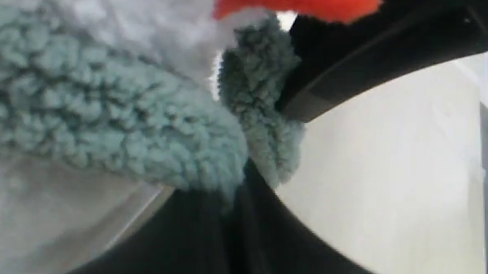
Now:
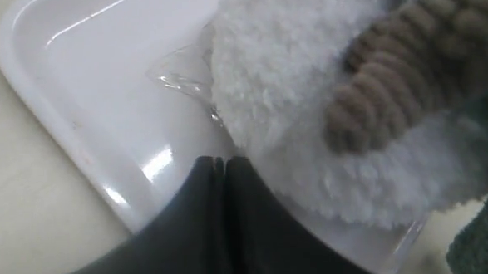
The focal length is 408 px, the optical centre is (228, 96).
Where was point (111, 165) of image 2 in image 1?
out of view
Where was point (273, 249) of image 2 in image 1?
on the gripper
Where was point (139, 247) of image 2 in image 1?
on the gripper
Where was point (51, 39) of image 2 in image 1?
out of view
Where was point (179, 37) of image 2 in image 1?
out of view
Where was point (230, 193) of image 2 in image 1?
on the gripper
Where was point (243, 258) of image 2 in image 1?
on the gripper
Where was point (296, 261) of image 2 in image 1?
on the gripper
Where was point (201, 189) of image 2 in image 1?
on the gripper
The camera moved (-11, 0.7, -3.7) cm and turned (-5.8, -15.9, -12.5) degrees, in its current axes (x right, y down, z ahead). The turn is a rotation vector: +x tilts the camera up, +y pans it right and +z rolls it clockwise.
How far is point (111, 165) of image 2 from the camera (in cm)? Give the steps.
In image 1: out of view, so can't triangulate
Depth: about 17.2 cm
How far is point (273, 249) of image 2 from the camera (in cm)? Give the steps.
In image 1: it moves with the camera, so can't triangulate
Depth: about 6.9 cm
